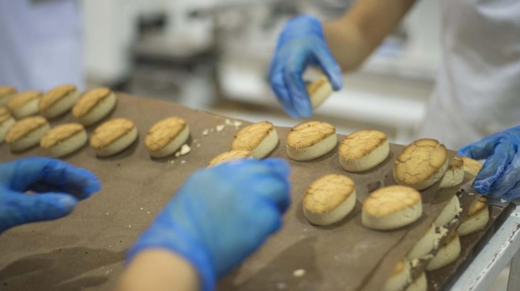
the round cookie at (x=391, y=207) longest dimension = 65 mm.
